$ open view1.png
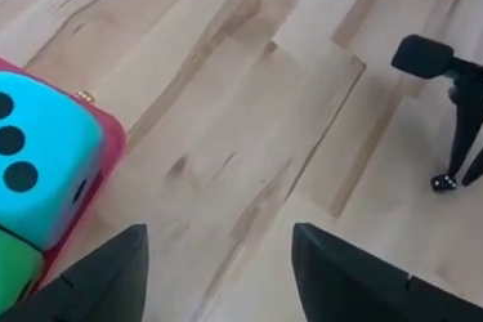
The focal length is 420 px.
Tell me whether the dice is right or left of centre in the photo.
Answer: left
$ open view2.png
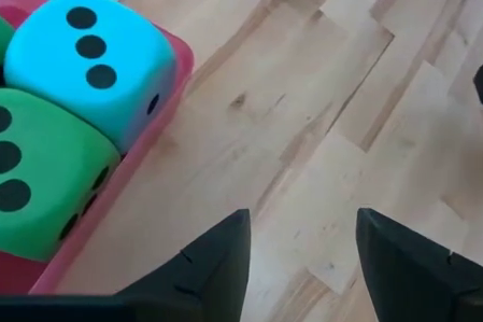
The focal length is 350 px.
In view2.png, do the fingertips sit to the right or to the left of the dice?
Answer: right
